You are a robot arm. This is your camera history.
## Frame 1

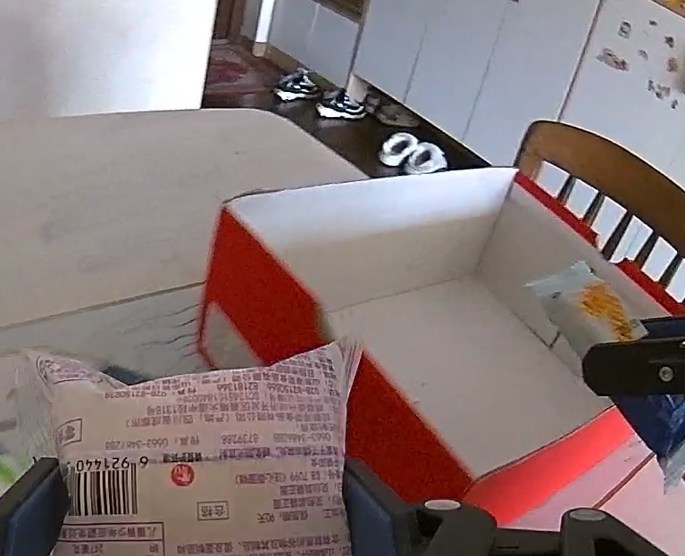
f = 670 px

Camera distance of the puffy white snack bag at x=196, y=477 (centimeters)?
About 13 cm.
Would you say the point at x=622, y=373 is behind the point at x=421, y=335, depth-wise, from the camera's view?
No.
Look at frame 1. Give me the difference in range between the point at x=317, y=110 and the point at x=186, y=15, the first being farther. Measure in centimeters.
About 145 cm.
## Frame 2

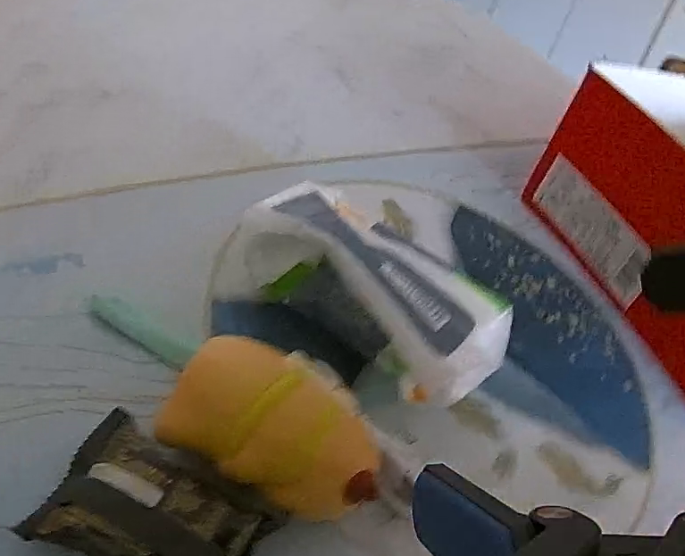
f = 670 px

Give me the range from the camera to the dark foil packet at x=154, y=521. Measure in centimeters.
About 18 cm.
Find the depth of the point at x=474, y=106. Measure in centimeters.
About 54 cm.
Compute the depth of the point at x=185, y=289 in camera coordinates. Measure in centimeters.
About 29 cm.
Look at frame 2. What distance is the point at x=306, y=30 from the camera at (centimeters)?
About 54 cm.
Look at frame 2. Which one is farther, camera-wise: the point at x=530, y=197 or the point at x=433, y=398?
The point at x=530, y=197.
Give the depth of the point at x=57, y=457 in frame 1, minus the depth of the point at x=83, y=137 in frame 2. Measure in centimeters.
-21 cm.
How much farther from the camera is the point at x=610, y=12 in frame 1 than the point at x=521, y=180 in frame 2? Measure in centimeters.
138 cm.
